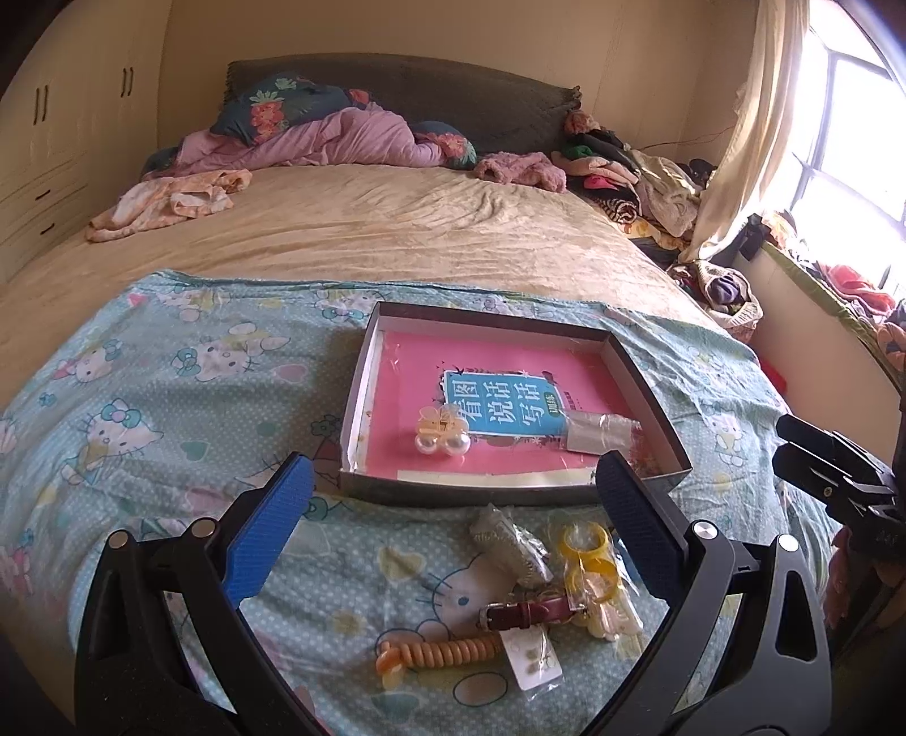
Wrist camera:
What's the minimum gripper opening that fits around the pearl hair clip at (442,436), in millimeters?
42 millimeters, roughly.

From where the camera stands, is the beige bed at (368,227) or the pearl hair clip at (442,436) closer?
Going with the pearl hair clip.

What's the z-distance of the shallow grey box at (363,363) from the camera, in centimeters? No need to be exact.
Depth: 31 centimeters.

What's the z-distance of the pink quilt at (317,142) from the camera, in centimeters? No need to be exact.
Around 112 centimeters.

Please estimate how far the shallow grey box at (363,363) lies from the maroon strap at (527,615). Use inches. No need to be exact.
Estimated: 10 inches.

